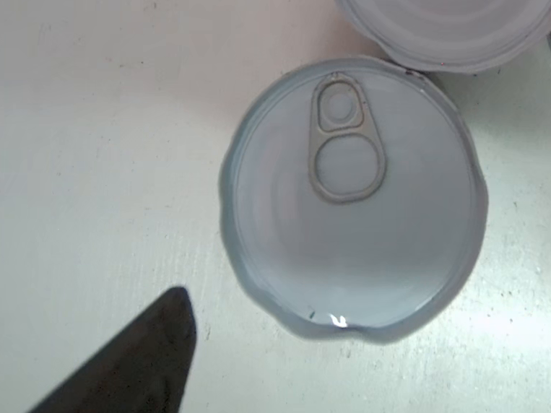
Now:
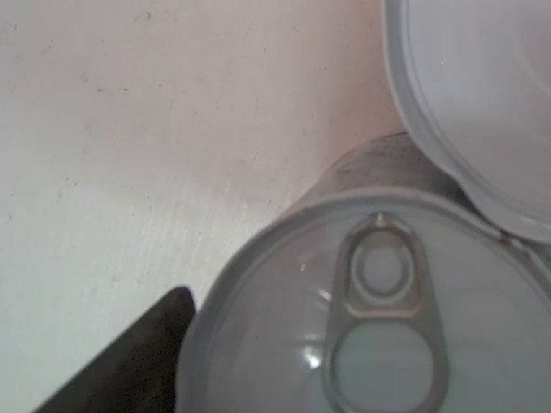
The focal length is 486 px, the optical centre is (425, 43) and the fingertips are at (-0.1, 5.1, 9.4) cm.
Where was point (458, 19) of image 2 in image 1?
out of view
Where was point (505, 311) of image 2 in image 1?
[414, 117]
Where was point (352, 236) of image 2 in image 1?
[318, 89]
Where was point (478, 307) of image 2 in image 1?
[399, 119]
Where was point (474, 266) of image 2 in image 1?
[394, 94]
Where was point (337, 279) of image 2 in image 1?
[312, 115]
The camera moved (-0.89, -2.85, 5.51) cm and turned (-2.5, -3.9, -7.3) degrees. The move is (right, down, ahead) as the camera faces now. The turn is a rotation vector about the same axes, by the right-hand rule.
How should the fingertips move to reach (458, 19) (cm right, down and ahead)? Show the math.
In image 1: out of view, so can't triangulate
Depth by eye ≈ 8.2 cm
Right of the camera = (x - centre x) * depth / focal length = (458 - 425) * 8.2 / 486 = 0.6 cm
Down from the camera = (y - centre y) * depth / focal length = (19 - 43) * 8.2 / 486 = -0.4 cm
From the fingertips = (right, down, depth) - fingertips = (0.6, -0.4, 8.2) - (-0.1, 5.1, 9.4) = (0.7, -5.5, -1.2) cm
If I closed now, would that point be between the fingertips? no
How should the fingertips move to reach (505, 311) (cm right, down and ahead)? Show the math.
In image 1: (414, 117)
Lens distortion: small
With the camera's turn undone = (414, 117) rotated by (2.5, 3.9, 7.3) degrees = (439, 96)
Shift in y = 96 - 311 = -215 px
Pixels from centre = 96 - 43 = 53 px
Depth = (focal length * move down - pixels from centre * move ahead) / shift = (486 * (-2.85) - 53 * 5.51) / (-215) = (-1385.1 - 292.03) / (-215) = -1677.13 / (-215) = 7.8 cm
Right of the camera ≈ 1.3 cm
Down from the camera ≈ 4.0 cm
From the fingertips = (right, down, depth) - fingertips = (1.3, 4.0, 7.8) - (-0.1, 5.1, 9.4) = (1.4, -1.1, -1.6) cm
If I closed now, would that point be between the fingertips? maybe
